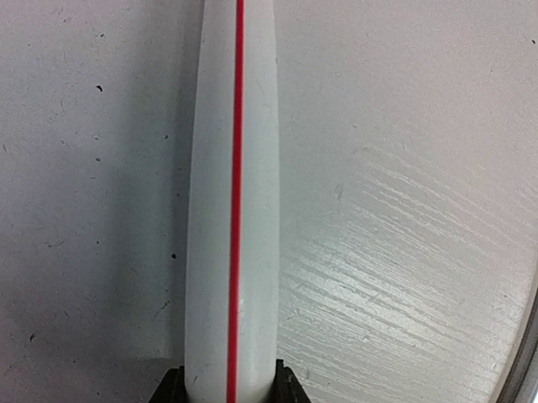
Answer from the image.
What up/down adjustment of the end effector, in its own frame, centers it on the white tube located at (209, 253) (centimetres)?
You'd move 3.9 cm up.
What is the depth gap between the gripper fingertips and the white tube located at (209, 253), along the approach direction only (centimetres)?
That'd be 1.4 cm.
